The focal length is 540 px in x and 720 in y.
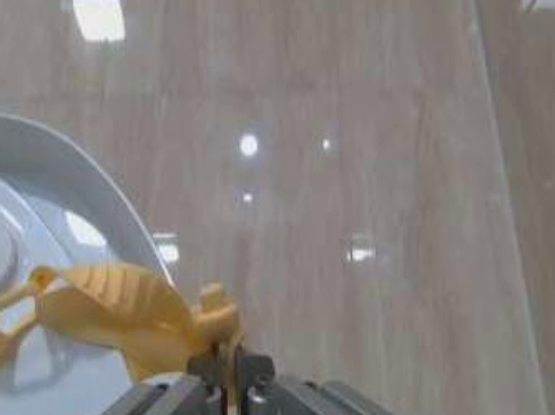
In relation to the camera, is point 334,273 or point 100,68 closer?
point 334,273

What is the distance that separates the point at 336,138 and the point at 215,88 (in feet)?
0.513

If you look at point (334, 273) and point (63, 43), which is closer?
point (334, 273)

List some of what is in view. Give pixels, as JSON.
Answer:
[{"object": "tag", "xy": [88, 306]}, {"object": "lid", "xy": [32, 150]}]

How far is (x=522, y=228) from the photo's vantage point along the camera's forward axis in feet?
1.917

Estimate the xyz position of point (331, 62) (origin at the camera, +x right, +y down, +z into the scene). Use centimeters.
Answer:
(6.4, -13.4, 67.4)

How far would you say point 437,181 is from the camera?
613 mm

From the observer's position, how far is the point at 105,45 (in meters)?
0.686

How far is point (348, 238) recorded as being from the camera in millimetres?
596

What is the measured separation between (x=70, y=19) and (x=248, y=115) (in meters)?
0.270

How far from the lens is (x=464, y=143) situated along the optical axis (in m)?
0.626

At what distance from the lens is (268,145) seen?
2.095 feet

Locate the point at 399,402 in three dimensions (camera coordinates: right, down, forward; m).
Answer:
(0.116, 0.141, 0.534)

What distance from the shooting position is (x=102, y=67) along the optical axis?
2.215ft

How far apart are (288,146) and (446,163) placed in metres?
0.175

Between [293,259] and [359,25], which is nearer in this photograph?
[293,259]

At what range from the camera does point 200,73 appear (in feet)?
2.209

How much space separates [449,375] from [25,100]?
0.553m
